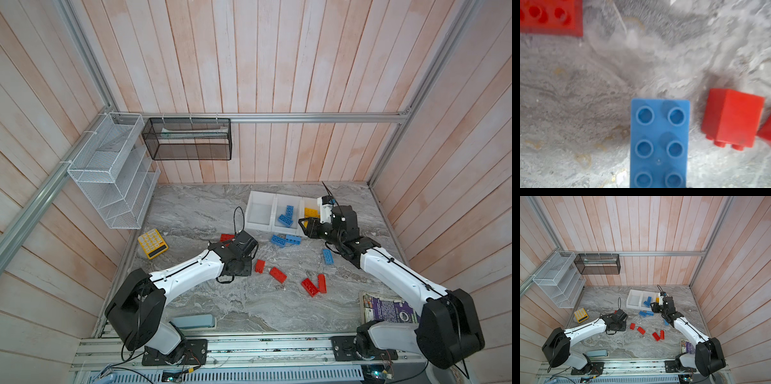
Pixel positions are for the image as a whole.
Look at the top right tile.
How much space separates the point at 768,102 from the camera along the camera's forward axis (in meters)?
0.15

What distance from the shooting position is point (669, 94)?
0.488 ft

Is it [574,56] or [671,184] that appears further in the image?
[574,56]

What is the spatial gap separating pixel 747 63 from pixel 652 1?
0.10 meters

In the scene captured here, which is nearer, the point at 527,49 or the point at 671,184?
the point at 671,184

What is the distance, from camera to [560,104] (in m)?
0.15

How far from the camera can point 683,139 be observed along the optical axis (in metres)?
0.08

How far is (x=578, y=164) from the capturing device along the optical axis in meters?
0.15

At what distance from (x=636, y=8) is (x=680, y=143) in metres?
0.11

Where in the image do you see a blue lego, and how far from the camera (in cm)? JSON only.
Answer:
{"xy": [659, 147], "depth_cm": 8.3}

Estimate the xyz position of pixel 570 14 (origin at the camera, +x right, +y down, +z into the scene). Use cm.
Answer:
(-5.3, -5.2, 12.5)

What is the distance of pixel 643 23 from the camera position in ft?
0.48

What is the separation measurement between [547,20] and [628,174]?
13.2 cm

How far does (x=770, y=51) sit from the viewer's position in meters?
0.15

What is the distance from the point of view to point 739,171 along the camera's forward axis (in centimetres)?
15.5

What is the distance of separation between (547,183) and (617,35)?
136mm

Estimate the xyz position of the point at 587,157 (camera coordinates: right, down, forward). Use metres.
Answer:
(-0.052, 0.054, 0.149)
